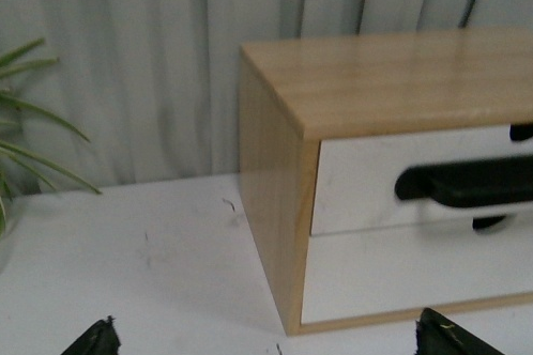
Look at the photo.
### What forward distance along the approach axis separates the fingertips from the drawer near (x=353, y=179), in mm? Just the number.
201

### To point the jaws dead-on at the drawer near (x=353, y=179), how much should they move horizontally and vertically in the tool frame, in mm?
90 to the right, 55 down

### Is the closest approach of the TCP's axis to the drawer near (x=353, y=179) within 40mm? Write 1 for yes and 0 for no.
0

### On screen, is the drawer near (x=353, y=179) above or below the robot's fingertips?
above

